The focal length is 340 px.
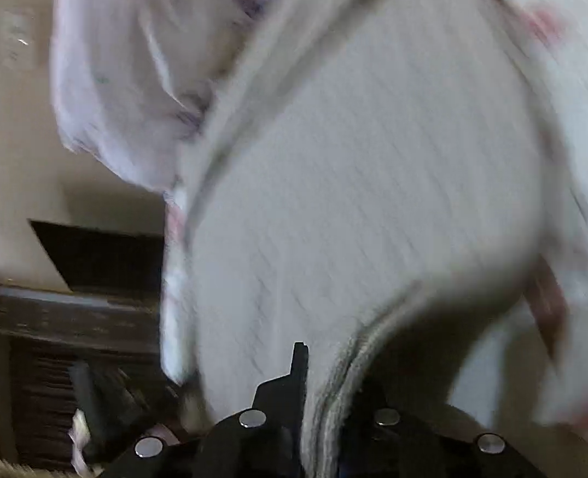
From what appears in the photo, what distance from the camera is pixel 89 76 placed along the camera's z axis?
38.3 centimetres

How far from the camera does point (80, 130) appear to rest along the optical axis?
0.478 meters

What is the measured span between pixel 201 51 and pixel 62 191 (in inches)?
26.85

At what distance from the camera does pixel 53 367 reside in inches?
110.04

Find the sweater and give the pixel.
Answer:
(347,197)

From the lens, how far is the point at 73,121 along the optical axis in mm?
459

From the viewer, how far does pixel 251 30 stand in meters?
0.366

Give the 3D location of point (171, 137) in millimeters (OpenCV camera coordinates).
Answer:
(-206, -172, 522)

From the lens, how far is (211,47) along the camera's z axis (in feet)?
1.240

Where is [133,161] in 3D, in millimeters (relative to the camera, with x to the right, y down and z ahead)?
(-292, -146, 554)

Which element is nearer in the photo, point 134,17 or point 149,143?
point 134,17

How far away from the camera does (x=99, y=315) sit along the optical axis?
2428mm

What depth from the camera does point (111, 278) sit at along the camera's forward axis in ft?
3.842

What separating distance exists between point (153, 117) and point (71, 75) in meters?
0.159

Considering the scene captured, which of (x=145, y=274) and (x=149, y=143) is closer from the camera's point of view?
(x=149, y=143)

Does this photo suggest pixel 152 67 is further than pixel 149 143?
No

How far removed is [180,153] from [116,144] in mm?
119

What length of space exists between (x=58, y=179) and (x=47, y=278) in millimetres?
1778
